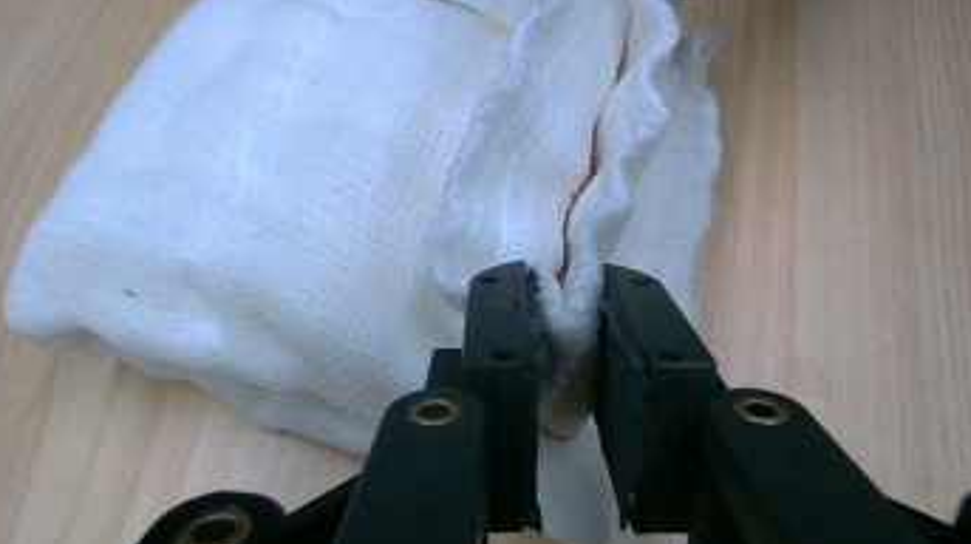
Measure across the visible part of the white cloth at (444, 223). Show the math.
True span ~ 13.8 cm
Endpoints: (38, 223), (706, 223)
Apparent span = 706 - 38 = 668 px
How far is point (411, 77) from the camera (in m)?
0.12
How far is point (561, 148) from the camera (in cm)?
11.2
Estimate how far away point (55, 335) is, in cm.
12.8
